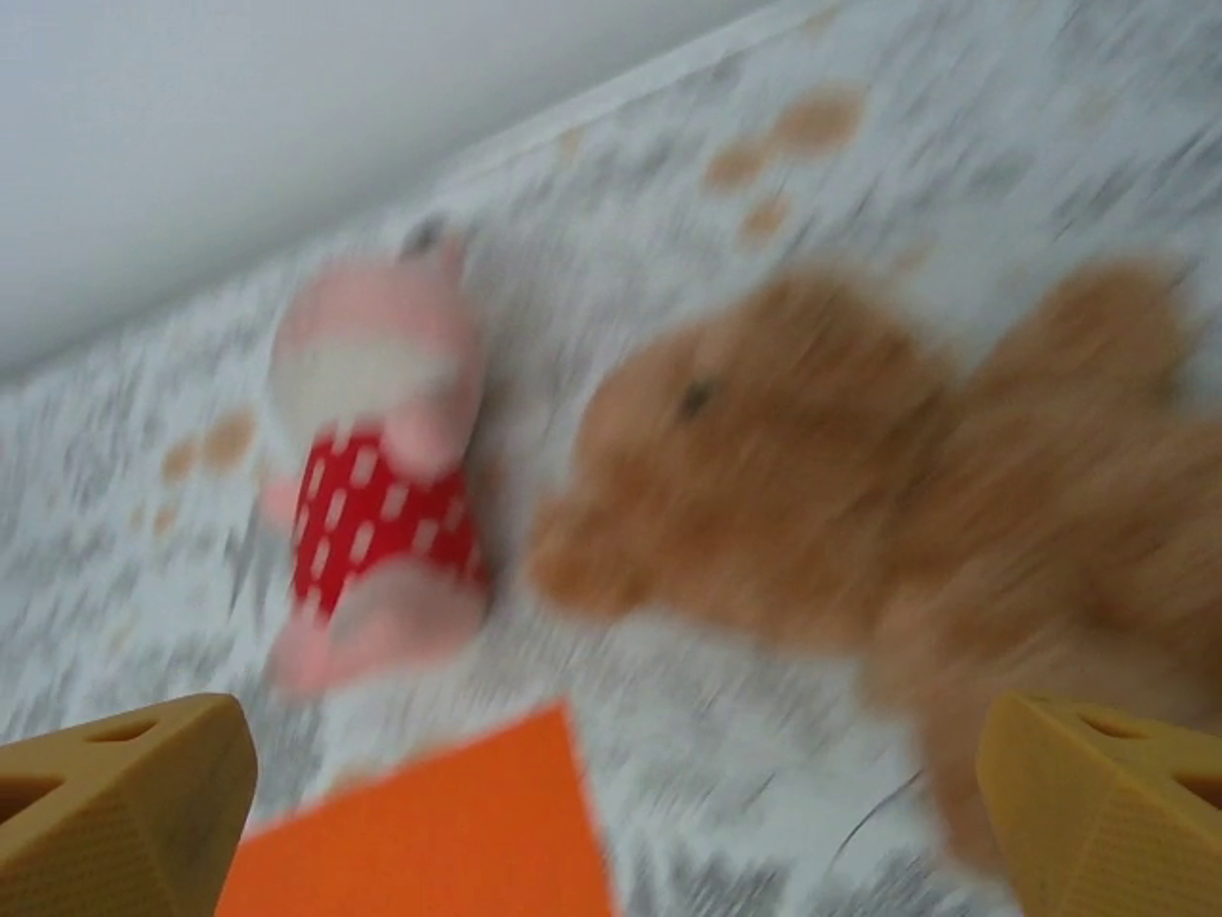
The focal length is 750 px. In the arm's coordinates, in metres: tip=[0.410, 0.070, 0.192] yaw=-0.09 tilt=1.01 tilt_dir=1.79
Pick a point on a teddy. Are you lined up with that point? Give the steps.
Teddy: pixel (860, 461)
Going straight down, the gripper lands at: (858, 799)
Error right in the image ≈ 0.026 m
Error up in the image ≈ 0.073 m
Image right, in the arm's axes = (cos(yaw), sin(yaw)) = (cos(-0.09), sin(-0.09)) = (0.996, -0.090)
Image up, in the arm's axes = (-sin(yaw), cos(yaw)) = (0.090, 0.996)
Move = error right * image right + error up * image up = 0.026 * (0.996, -0.090) + 0.073 * (0.090, 0.996) = (0.032, 0.070) m
Goal = tip + move = (0.410, 0.070) + (0.032, 0.070) = (0.442, 0.140) m
Distance to move = sqrt(0.032^2 + 0.070^2) = 0.077 m
Lined up (within 0.02 m)? 0.077 >= 0.02, so no
